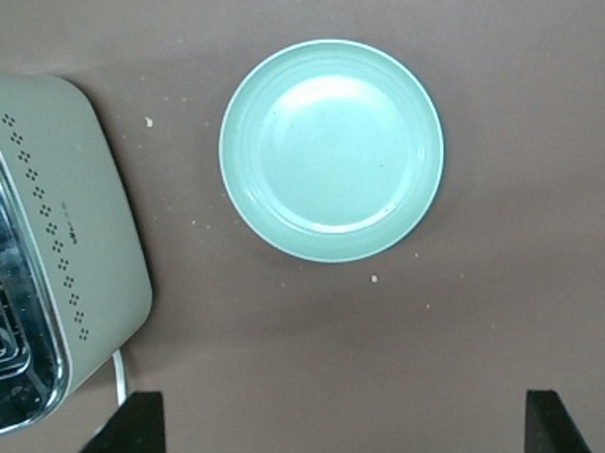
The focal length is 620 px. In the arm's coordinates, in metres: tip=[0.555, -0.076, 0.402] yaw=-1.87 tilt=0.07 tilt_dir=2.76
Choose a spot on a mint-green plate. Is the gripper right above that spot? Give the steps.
Mint-green plate: pixel (331, 149)
Spot straight below the gripper: (376, 171)
Gap right in the picture ≈ -0.040 m
Gap up in the picture ≈ 0.021 m
Picture right, in the arm's axes = (cos(yaw), sin(yaw)) = (cos(-1.87), sin(-1.87)) = (-0.295, -0.956)
Picture up, in the arm's axes = (-sin(yaw), cos(yaw)) = (0.956, -0.295)
Move = gap right * picture right + gap up * picture up = -0.040 * (-0.295, -0.956) + 0.021 * (0.956, -0.295) = (0.032, 0.032) m
New position = tip + move = (0.555, -0.076) + (0.032, 0.032) = (0.587, -0.044) m
Distance to move = sqrt(0.032^2 + 0.032^2) = 0.045 m
Lined up (within 0.02 m)? 0.045 >= 0.02, so no
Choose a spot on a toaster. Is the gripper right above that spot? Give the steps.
Toaster: pixel (56, 244)
Spot straight below the gripper: (376, 171)
Gap right in the picture ≈ -0.224 m
Gap up in the picture ≈ -0.025 m
Picture right, in the arm's axes = (cos(yaw), sin(yaw)) = (cos(-1.87), sin(-1.87)) = (-0.295, -0.956)
Picture up, in the arm's axes = (-sin(yaw), cos(yaw)) = (0.956, -0.295)
Move = gap right * picture right + gap up * picture up = -0.224 * (-0.295, -0.956) + (-0.025) * (0.956, -0.295) = (0.042, 0.222) m
New position = tip + move = (0.555, -0.076) + (0.042, 0.222) = (0.597, 0.146) m
Distance to move = sqrt(0.042^2 + 0.222^2) = 0.226 m
Lined up (within 0.02 m)? 0.226 >= 0.02, so no
